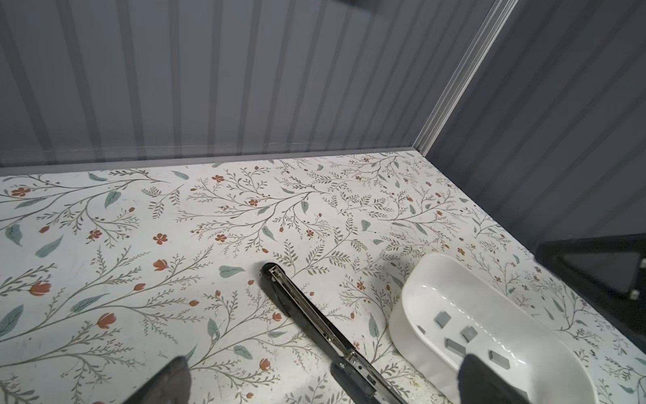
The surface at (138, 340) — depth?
0.267 m.

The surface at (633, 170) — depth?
0.535 m.

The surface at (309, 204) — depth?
0.499 m.

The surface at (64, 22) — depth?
0.331 m.

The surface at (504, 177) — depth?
0.722 m.

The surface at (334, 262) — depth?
0.419 m.

